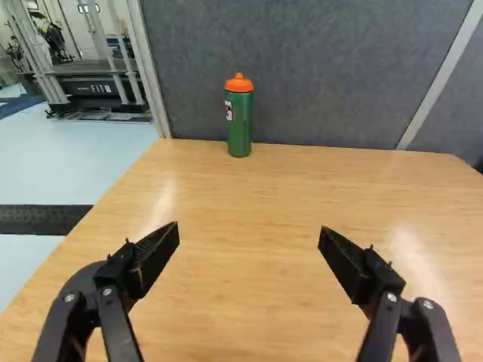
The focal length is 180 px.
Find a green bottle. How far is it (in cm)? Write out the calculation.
Location: (238, 124)
Edge pixels: (226, 115), (250, 115)
Span in the image = 250 - 226 = 24 px
Actual span: about 6.5 cm
Distance = focal length * actual span / span in the image = 180 * 6.5 / 24 = 48.8 cm
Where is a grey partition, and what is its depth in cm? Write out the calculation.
Location: (317, 75)
Edge pixels: (158, 74), (435, 74)
Span in the image = 435 - 158 = 277 px
Actual span: about 80.8 cm
Distance = focal length * actual span / span in the image = 180 * 80.8 / 277 = 52.5 cm
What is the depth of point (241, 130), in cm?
50.4
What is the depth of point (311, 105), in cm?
57.6
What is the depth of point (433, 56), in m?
0.472
